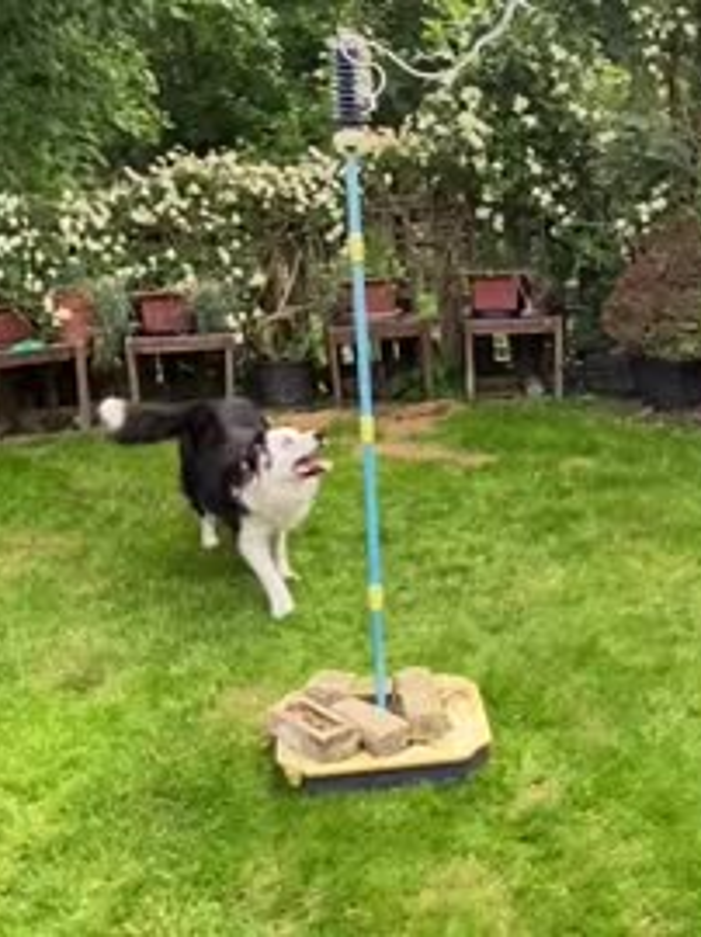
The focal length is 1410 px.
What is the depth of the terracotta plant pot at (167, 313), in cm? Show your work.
Edges: (134, 313), (193, 313)
Actual size ≈ 26.8 cm
Size in pixels = 193 - 134 = 59 px
Depth = focal length × actual size / size in pixels = 1410 × 26.8 / 59 = 640.5 cm
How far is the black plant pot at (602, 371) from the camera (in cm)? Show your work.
Edges: (570, 374), (631, 374)
Actual size ≈ 30.3 cm
Size in pixels = 631 - 570 = 61 px
Depth = focal length × actual size / size in pixels = 1410 × 30.3 / 61 = 700.4 cm
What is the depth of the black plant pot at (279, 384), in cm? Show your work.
Edges: (252, 384), (314, 384)
Actual size ≈ 29.1 cm
Size in pixels = 314 - 252 = 62 px
Depth = focal length × actual size / size in pixels = 1410 × 29.1 / 62 = 661.8 cm
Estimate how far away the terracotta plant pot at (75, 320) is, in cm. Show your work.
Edges: (73, 288), (73, 345)
Actual size ≈ 25.2 cm
Size in pixels = 345 - 288 = 57 px
Depth = focal length × actual size / size in pixels = 1410 × 25.2 / 57 = 623.4 cm
